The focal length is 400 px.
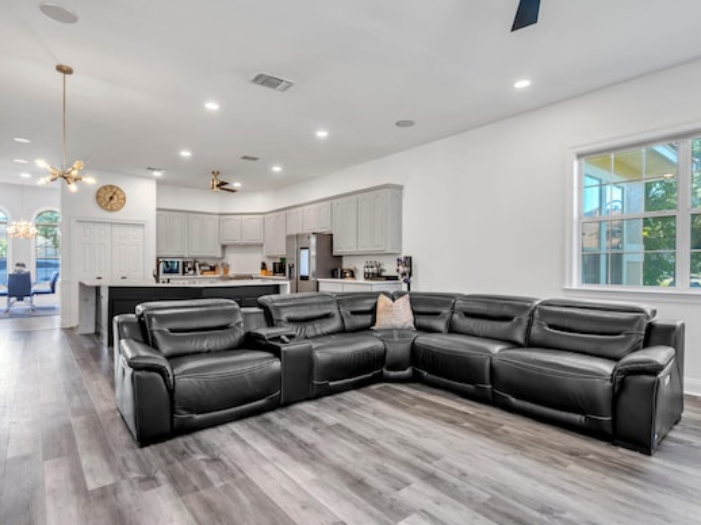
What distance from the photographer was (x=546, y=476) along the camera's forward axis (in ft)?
7.38

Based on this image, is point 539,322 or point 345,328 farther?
point 345,328

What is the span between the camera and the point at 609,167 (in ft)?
14.6

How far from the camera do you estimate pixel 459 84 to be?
14.0ft

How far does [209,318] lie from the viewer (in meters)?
3.60

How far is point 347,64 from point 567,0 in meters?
1.82

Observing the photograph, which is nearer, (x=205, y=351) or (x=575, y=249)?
(x=205, y=351)

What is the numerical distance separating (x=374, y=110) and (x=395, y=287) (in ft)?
9.26

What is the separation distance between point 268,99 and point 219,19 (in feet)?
4.82

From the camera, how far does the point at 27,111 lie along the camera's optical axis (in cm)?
502

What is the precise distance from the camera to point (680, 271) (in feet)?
12.8

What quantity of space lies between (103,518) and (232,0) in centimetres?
329

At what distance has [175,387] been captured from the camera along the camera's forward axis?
2.77 metres

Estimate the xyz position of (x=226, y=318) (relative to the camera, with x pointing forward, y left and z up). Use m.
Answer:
(3.70, 1.15, -0.53)

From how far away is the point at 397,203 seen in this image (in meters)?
6.60

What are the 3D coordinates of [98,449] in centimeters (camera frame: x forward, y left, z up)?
(258, 167, -124)

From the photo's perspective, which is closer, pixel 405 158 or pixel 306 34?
pixel 306 34

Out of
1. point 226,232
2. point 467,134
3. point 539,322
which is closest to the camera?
point 539,322

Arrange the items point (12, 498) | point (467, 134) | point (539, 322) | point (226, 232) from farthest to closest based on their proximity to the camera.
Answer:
1. point (226, 232)
2. point (467, 134)
3. point (539, 322)
4. point (12, 498)

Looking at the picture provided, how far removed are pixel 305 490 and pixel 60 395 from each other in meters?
2.90

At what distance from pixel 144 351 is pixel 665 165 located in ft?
16.7

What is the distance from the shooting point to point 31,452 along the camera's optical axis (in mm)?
2539

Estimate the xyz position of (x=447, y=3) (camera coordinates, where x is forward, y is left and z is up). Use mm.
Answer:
(2968, -697, 1859)
